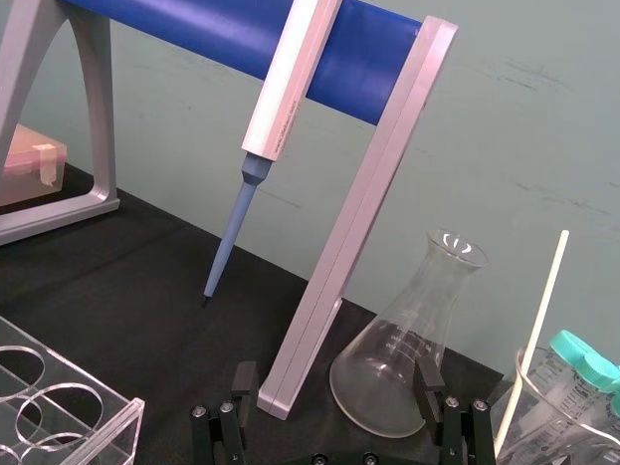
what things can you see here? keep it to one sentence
there's a pipette on a stand, a glass flask, a beaker holding teal-capped tubes and a white stick, a clear rack with round holes, a pinkish box and the black gripper.

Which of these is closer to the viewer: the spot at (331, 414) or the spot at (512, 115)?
The spot at (331, 414).

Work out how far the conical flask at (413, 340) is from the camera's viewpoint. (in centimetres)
~26.2 cm.

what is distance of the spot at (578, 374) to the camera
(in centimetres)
~24.2 cm.

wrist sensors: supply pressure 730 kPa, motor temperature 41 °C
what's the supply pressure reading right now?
the supply pressure reads 730 kPa.

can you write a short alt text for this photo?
a pipette hangs from a blue and grey stand on a black lab bench, with glassware and capped tubes nearby.

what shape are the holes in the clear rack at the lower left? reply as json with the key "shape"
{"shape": "round"}

